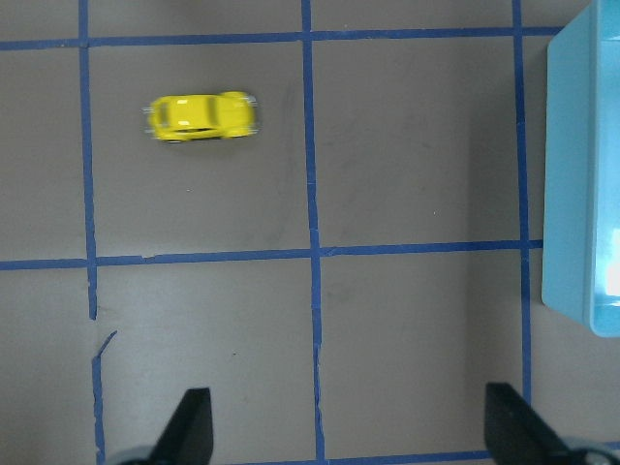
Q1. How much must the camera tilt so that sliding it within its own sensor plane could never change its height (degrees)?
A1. 2

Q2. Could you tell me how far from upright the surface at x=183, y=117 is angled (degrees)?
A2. 87

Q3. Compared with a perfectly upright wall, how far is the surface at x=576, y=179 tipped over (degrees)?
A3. 3

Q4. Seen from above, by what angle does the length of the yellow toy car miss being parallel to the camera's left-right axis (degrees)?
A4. 7

